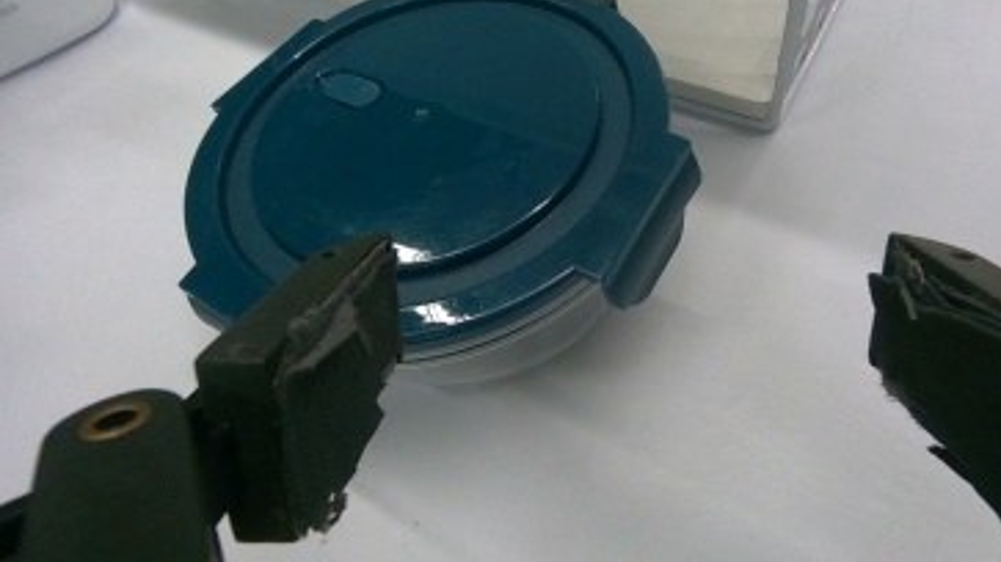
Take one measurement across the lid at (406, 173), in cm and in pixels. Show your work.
Physical size ≈ 14.0 cm
Edges: (189, 228), (665, 109)
Size in pixels = √((665 - 189)² + (228 - 109)²) = 491 px
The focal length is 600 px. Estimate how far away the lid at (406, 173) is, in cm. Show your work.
Depth = focal length × physical size / size in pixels = 600 × 14.0 / 491 = 17.1 cm
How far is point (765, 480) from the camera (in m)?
0.181
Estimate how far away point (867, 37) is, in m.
0.276
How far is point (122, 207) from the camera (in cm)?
27.6
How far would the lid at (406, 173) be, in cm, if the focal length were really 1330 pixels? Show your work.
Depth = focal length × physical size / size in pixels = 1330 × 14.0 / 491 = 37.9 cm
